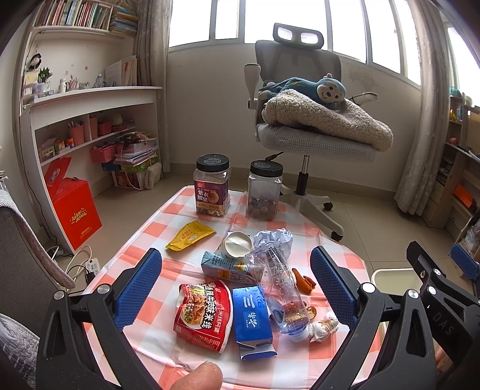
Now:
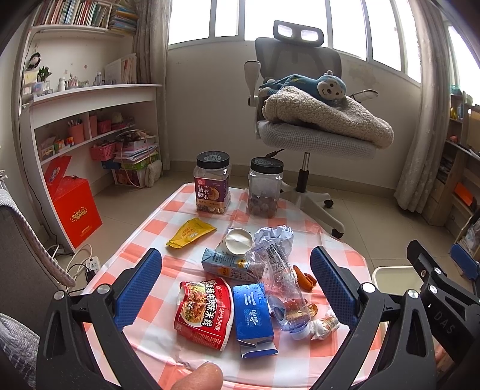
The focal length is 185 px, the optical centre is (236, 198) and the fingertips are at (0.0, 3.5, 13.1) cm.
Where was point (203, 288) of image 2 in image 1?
[202, 291]
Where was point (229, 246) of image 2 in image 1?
[228, 249]
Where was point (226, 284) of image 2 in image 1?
[226, 287]
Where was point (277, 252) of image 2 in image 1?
[276, 255]
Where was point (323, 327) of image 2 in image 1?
[322, 330]
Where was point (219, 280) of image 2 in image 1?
[219, 283]
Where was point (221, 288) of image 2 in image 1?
[220, 291]
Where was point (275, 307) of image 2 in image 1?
[274, 309]
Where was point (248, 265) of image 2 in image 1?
[247, 268]
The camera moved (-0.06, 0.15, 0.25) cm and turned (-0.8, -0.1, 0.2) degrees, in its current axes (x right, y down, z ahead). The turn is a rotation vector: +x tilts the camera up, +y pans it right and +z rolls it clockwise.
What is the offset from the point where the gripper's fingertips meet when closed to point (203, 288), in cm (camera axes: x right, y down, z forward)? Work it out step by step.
In image 1: (202, 291)
Lens distortion: too large to triangulate
Estimated depth ~ 28.5 cm
Right of the camera ~ -5.6 cm
Down from the camera ~ 15.3 cm
From the fingertips = (right, down, depth) - fingertips = (-5.6, 15.3, 28.5) - (0.0, 3.5, 13.1) = (-5.6, 11.8, 15.4) cm
Would the fingertips close on that exact spot? no
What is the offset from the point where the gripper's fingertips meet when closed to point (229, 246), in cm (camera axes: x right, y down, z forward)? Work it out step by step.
In image 1: (228, 249)
Lens distortion: small
With the camera's turn undone = (228, 249) rotated by (0.8, 0.1, -0.2) degrees = (229, 246)
Shift in x = 229 - 229 = 0 px, too small to triangulate
Estimated depth ~ 33.4 cm
Right of the camera = (x - centre x) * depth / focal length = (229 - 236) * 33.4 / 185 = -1.3 cm
Down from the camera = (y - centre y) * depth / focal length = (246 - 198) * 33.4 / 185 = 8.7 cm
From the fingertips = (right, down, depth) - fingertips = (-1.3, 8.7, 33.4) - (0.0, 3.5, 13.1) = (-1.3, 5.2, 20.3) cm
Would the fingertips close on that exact spot? no
